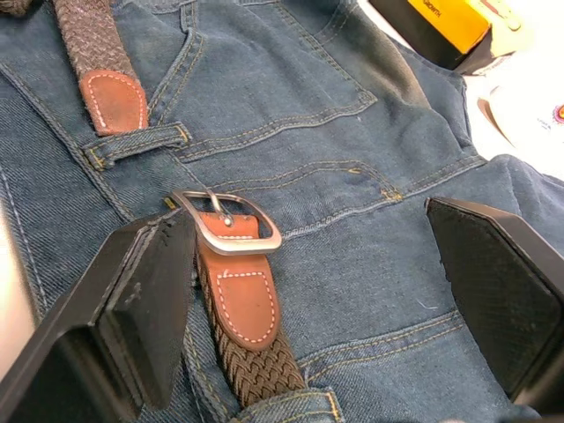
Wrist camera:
> Compute the norm of the vector from the silver buckle at (231, 224) to the spot at (330, 86). I need it in cm.
approx. 19.0 centimetres
> For this image, determine the depth of the silver buckle at (231, 224). I need it in cm.
approx. 15.5 centimetres
> How far away does the spot at (458, 69) sit from the point where this was shot? I need it in cm.
approx. 44.0 centimetres
> Pick the nearer of the spot at (244, 117) and the spot at (61, 150).
the spot at (61, 150)
> Tell me the distance from the viewpoint to the spot at (25, 80). I need it in cm.
approx. 15.5 centimetres
> When you look at this picture and think about how far things are from the camera, which would you say is nearer, the spot at (498, 221) or the spot at (201, 180)?
the spot at (498, 221)
> depth from camera for the spot at (330, 86)
I need it in cm.
approx. 29.8 centimetres
